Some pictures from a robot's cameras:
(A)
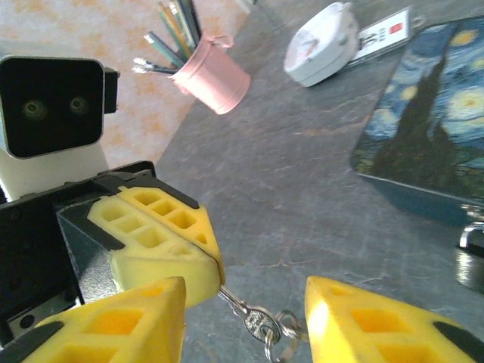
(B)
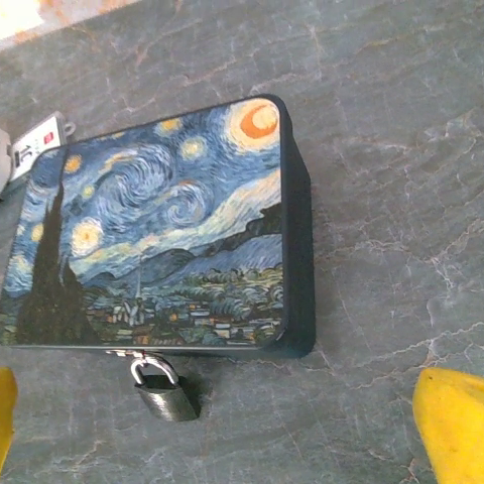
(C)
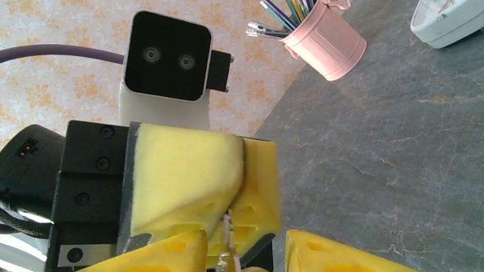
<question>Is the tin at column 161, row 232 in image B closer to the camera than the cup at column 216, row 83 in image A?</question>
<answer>Yes.</answer>
